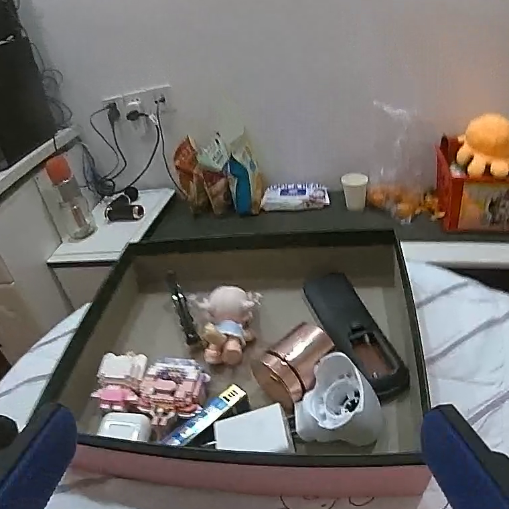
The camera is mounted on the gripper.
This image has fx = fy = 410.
<question>how wide the copper cylinder is (centimetres)? A rough figure will do. Write numbers in words.</question>
<answer>Four centimetres.</answer>
<question>How long is the copper cylinder physically (centimetres)? A rough figure will do. Write numbers in words.</question>
<answer>Six centimetres.</answer>
<question>depth from camera for the copper cylinder
Measure in centimetres. A rough figure will do. Write numbers in words.</question>
<answer>Twenty-eight centimetres.</answer>
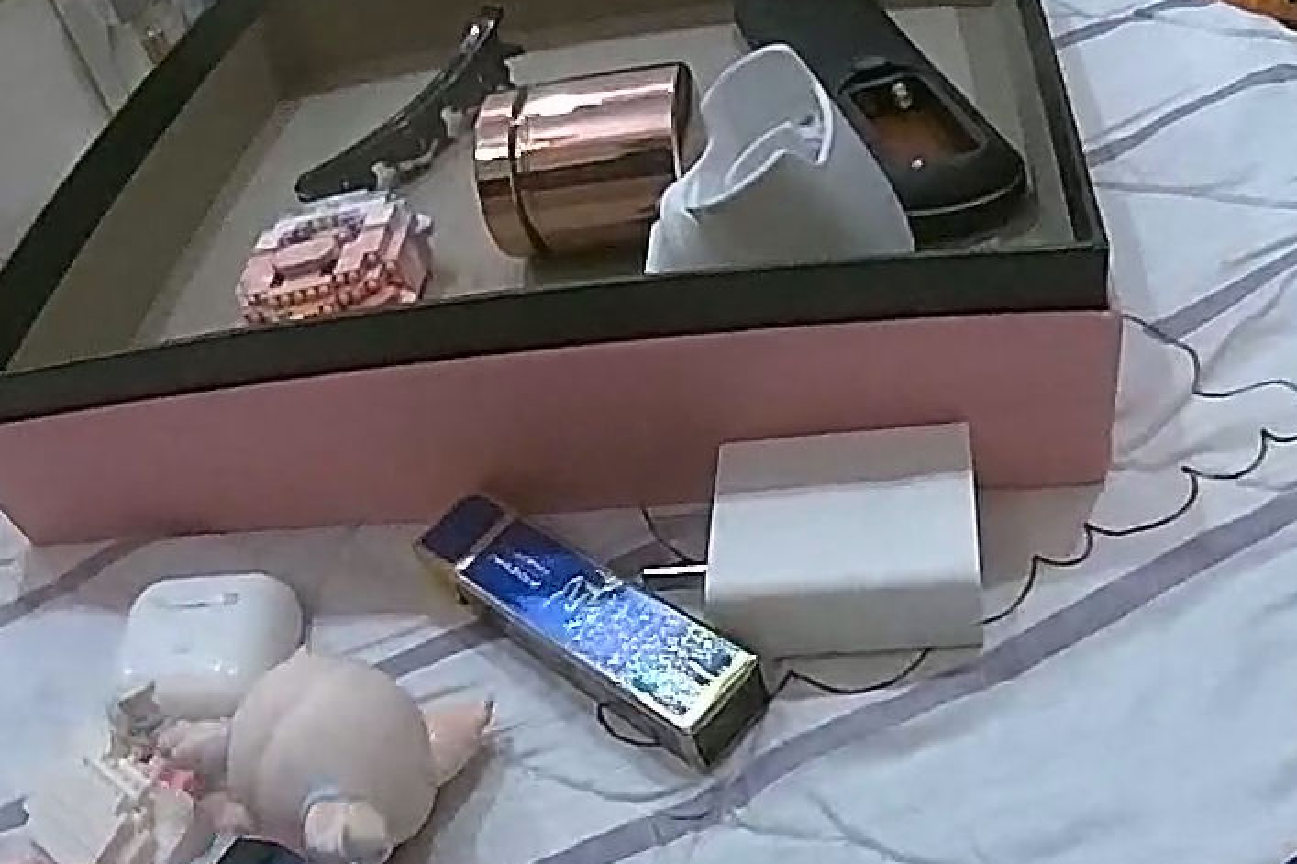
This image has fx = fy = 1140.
<question>how wide the white adapter located at column 842, row 540 is (centimetres)? A rough figure will do. Write numbers in words.</question>
<answer>Five centimetres.</answer>
<question>depth from camera for the white adapter located at column 842, row 540
Measure in centimetres. A rough figure will do. Write numbers in words.</question>
<answer>Twenty centimetres.</answer>
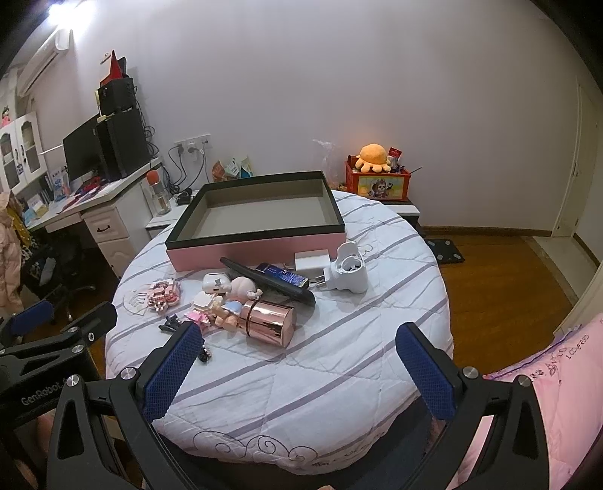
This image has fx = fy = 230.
<question>how wide the rose-gold cylinder is (centimetres)? A rough figure will do. Write numbers in words.</question>
<answer>Four centimetres.</answer>
<question>depth from camera for the rose-gold cylinder
Measure in centimetres. A rough figure will do. Write numbers in words.</question>
<answer>Twenty-three centimetres.</answer>
